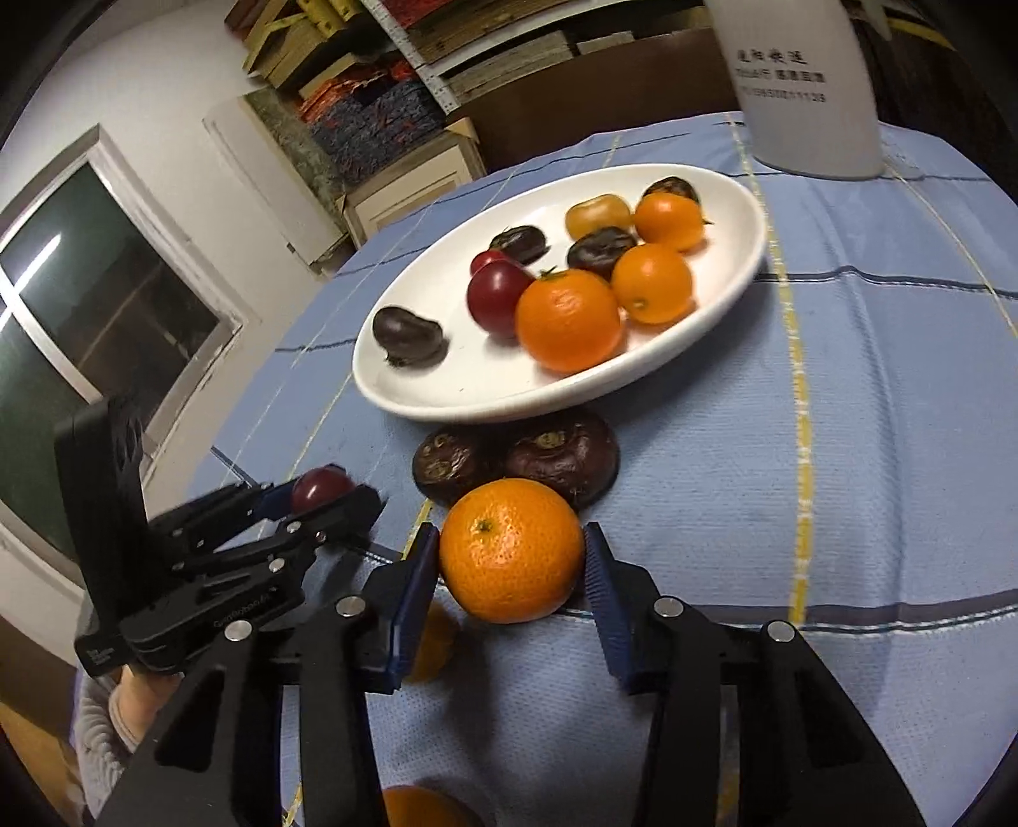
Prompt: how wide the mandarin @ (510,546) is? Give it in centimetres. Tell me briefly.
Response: Something like 4.2 centimeters.

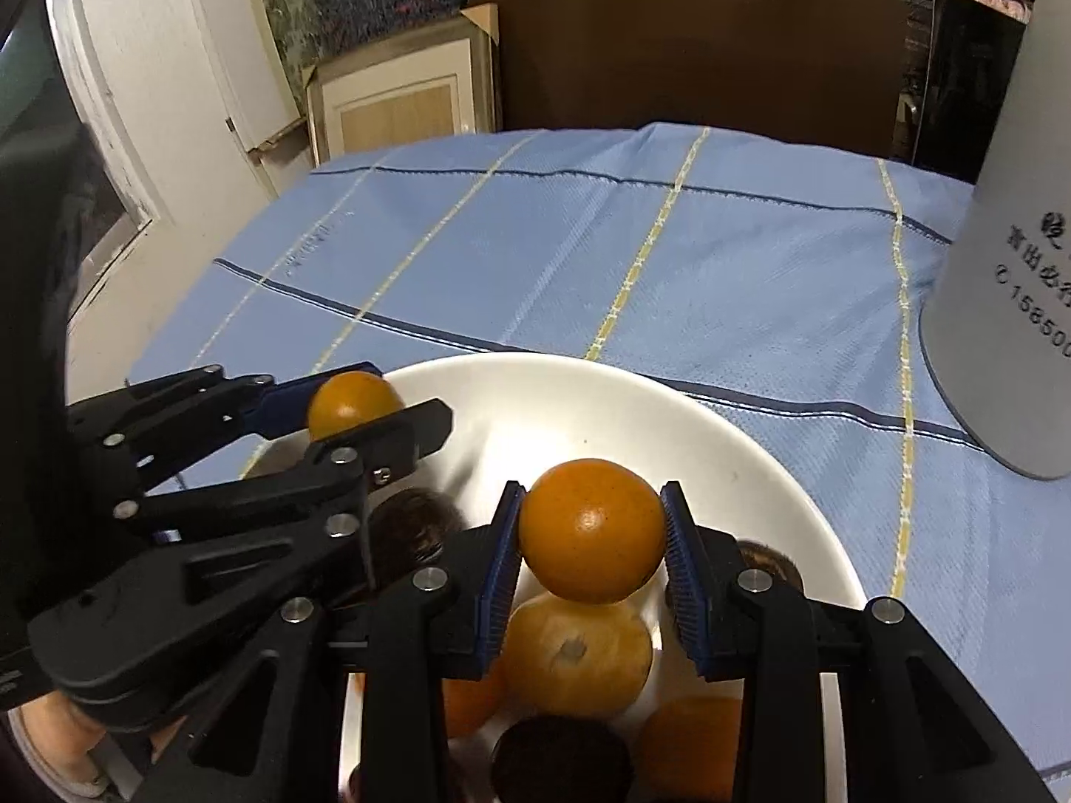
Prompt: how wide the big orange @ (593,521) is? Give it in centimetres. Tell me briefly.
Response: Something like 3.4 centimeters.

